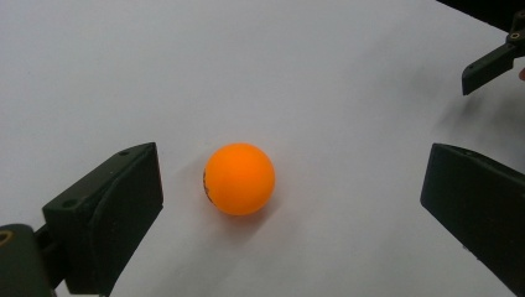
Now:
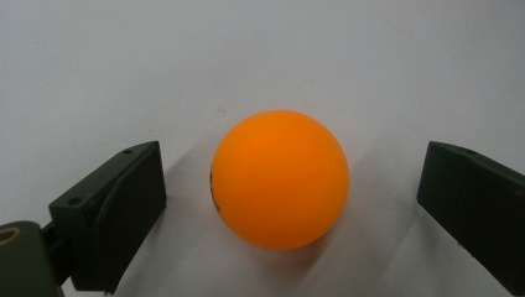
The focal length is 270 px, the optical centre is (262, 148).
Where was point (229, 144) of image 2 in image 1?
[215, 157]
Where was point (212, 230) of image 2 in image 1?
[200, 210]
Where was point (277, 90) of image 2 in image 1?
[242, 131]
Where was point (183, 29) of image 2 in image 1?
[183, 90]
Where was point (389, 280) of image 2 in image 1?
[300, 238]
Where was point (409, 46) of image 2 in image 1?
[324, 108]
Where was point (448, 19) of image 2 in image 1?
[349, 92]
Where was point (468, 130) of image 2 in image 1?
[353, 159]
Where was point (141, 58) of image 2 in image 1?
[155, 107]
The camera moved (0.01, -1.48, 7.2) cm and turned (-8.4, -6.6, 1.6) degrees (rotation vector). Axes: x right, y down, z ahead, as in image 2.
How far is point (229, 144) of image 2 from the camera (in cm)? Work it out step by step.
In image 1: (215, 157)
Lens distortion: small
Without the rotation = (215, 157) rotated by (8.4, 6.6, -1.6) degrees = (246, 118)
Shift in y = 118 - 144 = -26 px
Pixels from centre = 118 - 148 = -30 px
Depth = (focal length * move down - pixels from centre * move ahead) / shift = (270 * (-1.48) - (-30) * 7.2) / (-26) = (-399.6 - (-216)) / (-26) = -183.6 / (-26) = 7.1 cm
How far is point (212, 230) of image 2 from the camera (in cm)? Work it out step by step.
In image 1: (200, 210)
Lens distortion: small
Without the rotation = (200, 210) rotated by (8.4, 6.6, -1.6) degrees = (234, 170)
Shift in y = 170 - 230 = -60 px
Pixels from centre = 170 - 148 = 22 px
Depth = (focal length * move down - pixels from centre * move ahead) / shift = (270 * (-1.48) - 22 * 7.2) / (-60) = (-399.6 - 158.4) / (-60) = -558 / (-60) = 9.3 cm
